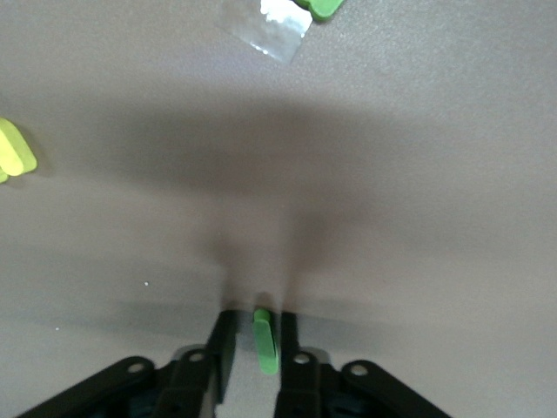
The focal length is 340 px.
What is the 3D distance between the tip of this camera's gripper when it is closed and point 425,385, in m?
0.087

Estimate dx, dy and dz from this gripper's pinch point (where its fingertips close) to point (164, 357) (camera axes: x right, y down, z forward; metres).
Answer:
(-0.047, 0.014, 0.003)

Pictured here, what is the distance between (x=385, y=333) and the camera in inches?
6.16

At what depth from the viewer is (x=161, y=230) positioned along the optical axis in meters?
0.144

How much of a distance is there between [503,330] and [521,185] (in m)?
0.069

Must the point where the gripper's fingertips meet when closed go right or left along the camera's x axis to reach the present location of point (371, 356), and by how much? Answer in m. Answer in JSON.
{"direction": "right", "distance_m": 0.054}

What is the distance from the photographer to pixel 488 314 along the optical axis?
15.1 cm

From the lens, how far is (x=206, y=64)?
12.1 cm

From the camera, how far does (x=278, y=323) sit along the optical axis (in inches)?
6.19

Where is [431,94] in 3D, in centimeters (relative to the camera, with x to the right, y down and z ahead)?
(5.4, -4.2, 12.1)

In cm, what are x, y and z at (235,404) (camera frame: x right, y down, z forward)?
(-2.4, 10.2, 17.6)

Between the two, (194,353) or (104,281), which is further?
(104,281)

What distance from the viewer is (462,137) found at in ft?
0.412

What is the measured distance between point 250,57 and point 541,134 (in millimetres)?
111

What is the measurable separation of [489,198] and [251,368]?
0.436 feet

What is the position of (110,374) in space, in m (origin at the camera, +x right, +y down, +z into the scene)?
(-0.055, 0.053, 0.107)

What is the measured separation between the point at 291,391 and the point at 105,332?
113mm

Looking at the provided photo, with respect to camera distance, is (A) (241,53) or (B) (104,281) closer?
(A) (241,53)

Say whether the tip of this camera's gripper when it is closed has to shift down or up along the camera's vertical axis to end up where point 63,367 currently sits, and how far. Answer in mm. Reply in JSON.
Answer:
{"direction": "down", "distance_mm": 21}

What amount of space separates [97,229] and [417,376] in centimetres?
16.5

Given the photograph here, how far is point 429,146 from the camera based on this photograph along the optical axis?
127 mm

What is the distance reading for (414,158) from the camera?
12.9 centimetres

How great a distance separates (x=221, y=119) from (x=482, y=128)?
9.8 centimetres

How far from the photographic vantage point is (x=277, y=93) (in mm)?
123

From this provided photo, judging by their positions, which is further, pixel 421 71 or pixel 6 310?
pixel 6 310
